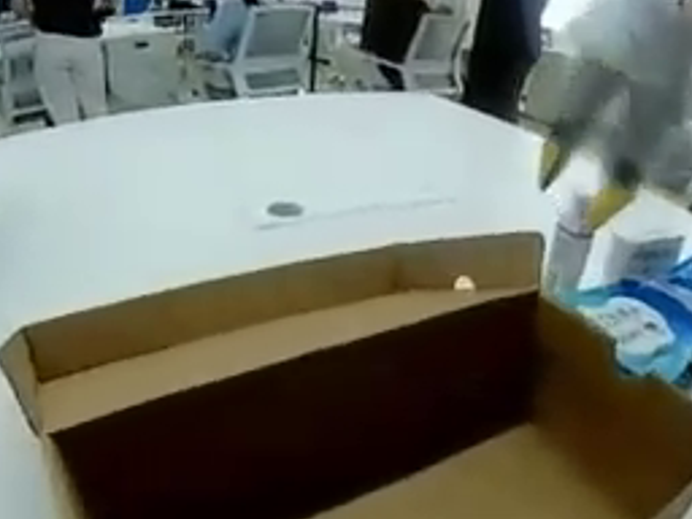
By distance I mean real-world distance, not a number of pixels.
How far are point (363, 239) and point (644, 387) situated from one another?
0.349 m

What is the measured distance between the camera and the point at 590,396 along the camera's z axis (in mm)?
311

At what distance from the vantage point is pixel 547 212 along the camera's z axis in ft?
2.365

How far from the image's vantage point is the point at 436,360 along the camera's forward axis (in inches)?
12.12

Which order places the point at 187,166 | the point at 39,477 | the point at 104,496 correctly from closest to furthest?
the point at 104,496, the point at 39,477, the point at 187,166

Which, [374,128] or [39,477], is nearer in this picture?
[39,477]

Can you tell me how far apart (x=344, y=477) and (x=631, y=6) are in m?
0.349

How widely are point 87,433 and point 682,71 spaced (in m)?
0.427

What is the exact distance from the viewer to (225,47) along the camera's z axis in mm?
2733

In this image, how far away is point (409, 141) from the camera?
3.057 ft

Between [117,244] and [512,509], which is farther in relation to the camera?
[117,244]

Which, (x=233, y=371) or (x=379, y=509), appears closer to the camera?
(x=233, y=371)

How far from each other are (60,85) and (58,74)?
0.193ft

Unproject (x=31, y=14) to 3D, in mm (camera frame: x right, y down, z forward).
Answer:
(-1450, -1273, 2287)

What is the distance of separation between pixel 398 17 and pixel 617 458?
2948mm

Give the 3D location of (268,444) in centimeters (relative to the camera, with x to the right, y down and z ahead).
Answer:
(-3.6, 8.8, 26.0)

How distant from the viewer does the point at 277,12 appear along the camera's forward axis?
8.836 ft

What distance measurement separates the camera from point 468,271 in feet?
1.317

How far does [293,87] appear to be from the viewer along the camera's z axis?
3.044 meters

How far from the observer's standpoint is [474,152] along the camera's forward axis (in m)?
0.921

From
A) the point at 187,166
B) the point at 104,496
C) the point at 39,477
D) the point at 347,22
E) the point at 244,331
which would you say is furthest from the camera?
the point at 347,22

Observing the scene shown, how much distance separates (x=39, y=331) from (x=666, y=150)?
0.459 m

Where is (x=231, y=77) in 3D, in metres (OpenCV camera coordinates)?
(-0.552, -0.942, 2.753)
